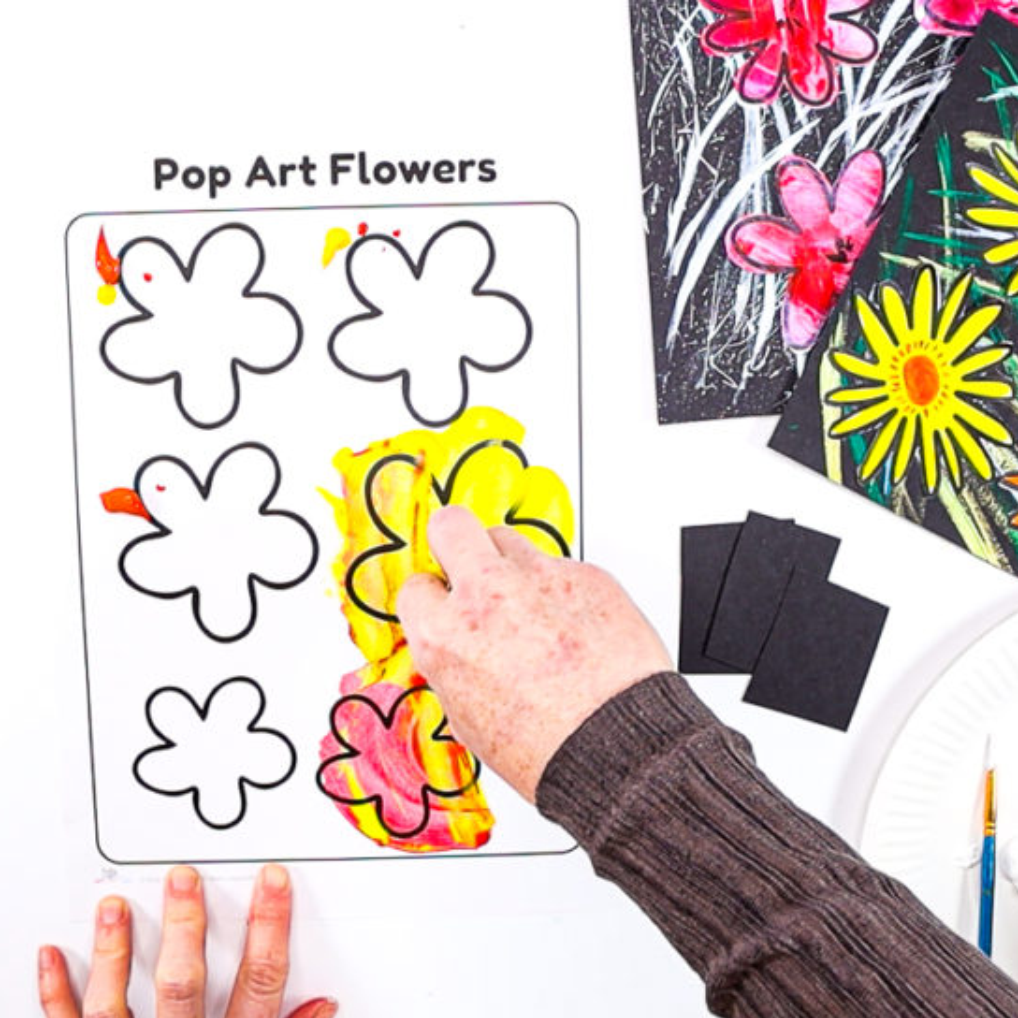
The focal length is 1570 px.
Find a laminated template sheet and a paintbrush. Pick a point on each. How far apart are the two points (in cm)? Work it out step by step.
Laminated template sheet: at (304, 511), depth ≈ 60.5 cm
Paintbrush: at (987, 856), depth ≈ 61.1 cm
Gap across the image ≈ 29.8 cm
Depth gap = 61.1 - 60.5 = 0.6 cm
Distance = √(gap across the image² + depth gap²) = √(29.8² + 0.6²) = 29.8 cm
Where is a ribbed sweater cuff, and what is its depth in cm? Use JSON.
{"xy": [618, 753], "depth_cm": 49.0}
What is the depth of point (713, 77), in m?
0.589
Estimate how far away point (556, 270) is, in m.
0.597
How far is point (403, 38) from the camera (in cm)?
58.7
